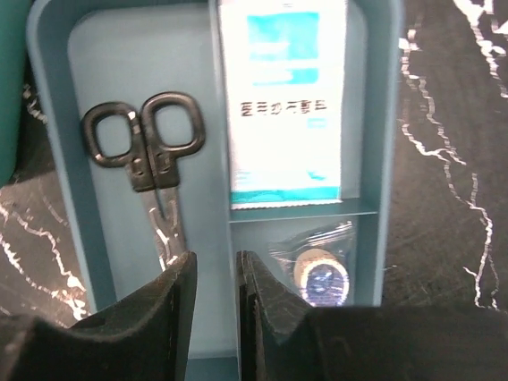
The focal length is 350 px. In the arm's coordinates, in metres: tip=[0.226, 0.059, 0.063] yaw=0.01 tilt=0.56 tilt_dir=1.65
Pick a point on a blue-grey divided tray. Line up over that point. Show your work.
Blue-grey divided tray: pixel (97, 51)
Where the gripper would land: (222, 218)
Offset right in the image ≈ -0.060 m
Offset up in the image ≈ 0.086 m
Image right, in the arm's axes = (cos(yaw), sin(yaw)) = (cos(0.01), sin(0.01)) = (1.000, 0.010)
Image up, in the arm's axes = (-sin(yaw), cos(yaw)) = (-0.010, 1.000)
Move = offset right × image right + offset up × image up = -0.060 × (1.000, 0.010) + 0.086 × (-0.010, 1.000) = (-0.061, 0.085) m
Target = tip + move = (0.226, 0.059) + (-0.061, 0.085) = (0.165, 0.144) m
Distance to move = √((-0.061)² + 0.085²) = 0.105 m
Lined up before moving (within 0.02 m)? 0.105 ≥ 0.02, so no
